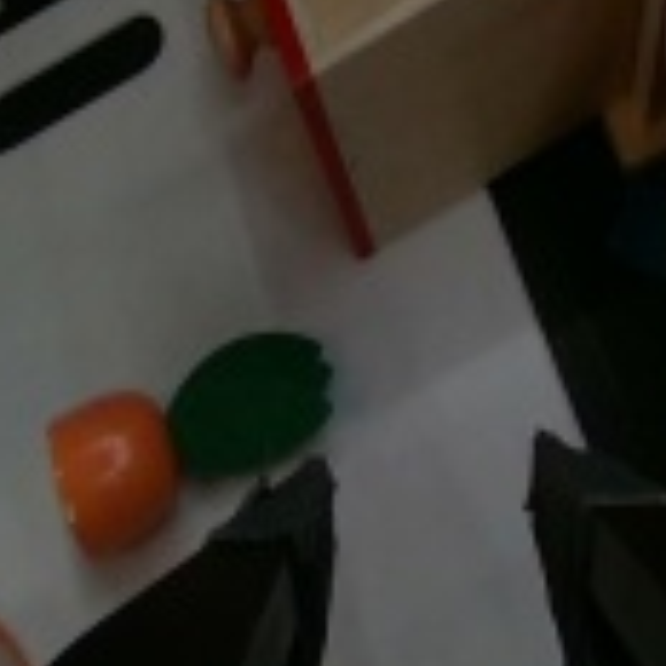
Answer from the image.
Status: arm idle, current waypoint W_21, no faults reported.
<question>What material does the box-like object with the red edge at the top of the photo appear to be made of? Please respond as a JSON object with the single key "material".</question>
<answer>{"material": "wood"}</answer>
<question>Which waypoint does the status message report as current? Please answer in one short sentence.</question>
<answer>The current waypoint is W_21.</answer>
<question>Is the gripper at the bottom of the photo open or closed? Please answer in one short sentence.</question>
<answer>The gripper is open.</answer>
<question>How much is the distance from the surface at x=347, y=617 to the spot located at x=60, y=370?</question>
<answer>Measured in 3D, the distance from the surface at x=347, y=617 to the spot located at x=60, y=370 is 128 mm.</answer>
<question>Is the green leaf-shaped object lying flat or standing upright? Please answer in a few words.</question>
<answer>Lying flat</answer>
